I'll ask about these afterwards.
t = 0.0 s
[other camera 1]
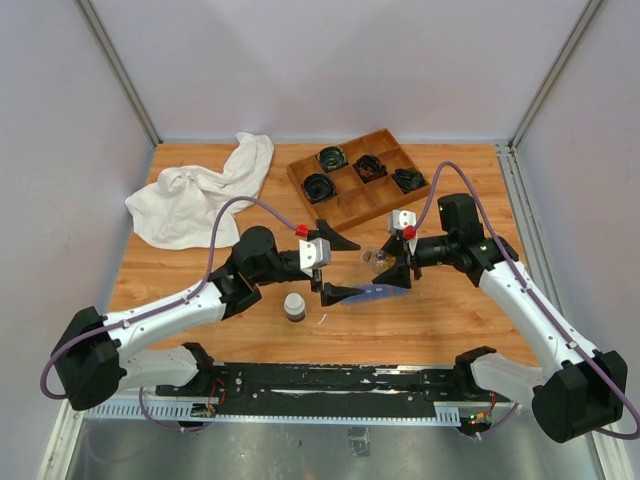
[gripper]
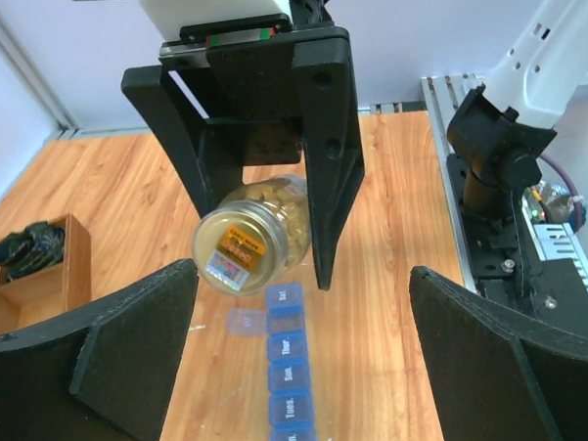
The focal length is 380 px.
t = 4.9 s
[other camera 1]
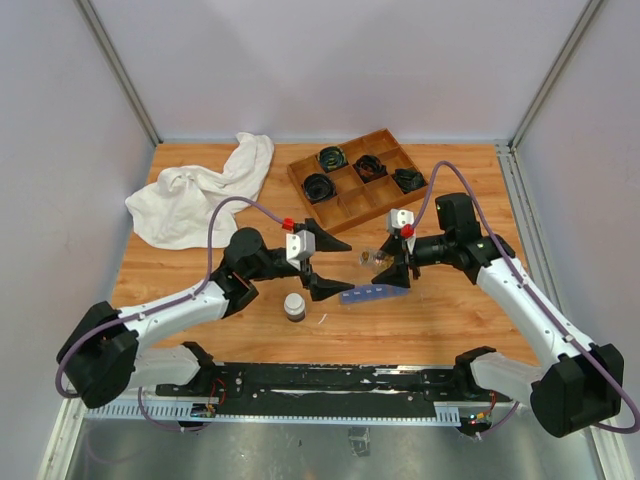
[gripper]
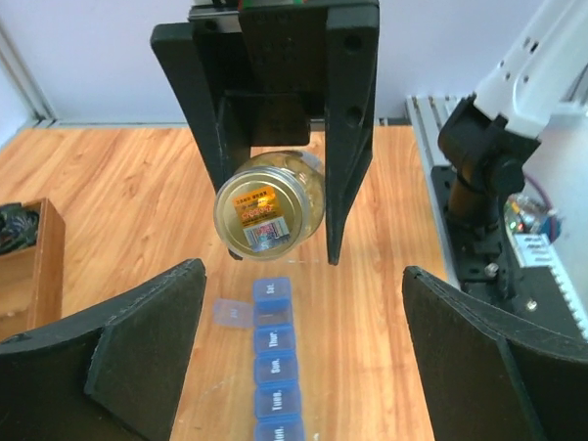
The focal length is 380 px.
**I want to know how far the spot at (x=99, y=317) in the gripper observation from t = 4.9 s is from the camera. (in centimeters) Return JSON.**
{"answer_cm": 8.9}

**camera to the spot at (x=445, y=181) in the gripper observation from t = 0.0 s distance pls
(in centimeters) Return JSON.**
{"answer_cm": 50.6}

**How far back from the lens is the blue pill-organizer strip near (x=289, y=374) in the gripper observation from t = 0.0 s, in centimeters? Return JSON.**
{"answer_cm": 35.2}

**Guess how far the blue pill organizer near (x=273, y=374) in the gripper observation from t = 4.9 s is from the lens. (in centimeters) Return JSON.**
{"answer_cm": 33.6}

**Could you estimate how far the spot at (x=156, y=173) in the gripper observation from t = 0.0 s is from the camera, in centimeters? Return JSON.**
{"answer_cm": 62.0}

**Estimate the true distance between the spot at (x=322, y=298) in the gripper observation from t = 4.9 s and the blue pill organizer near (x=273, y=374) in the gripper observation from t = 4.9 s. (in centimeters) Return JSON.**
{"answer_cm": 10.6}

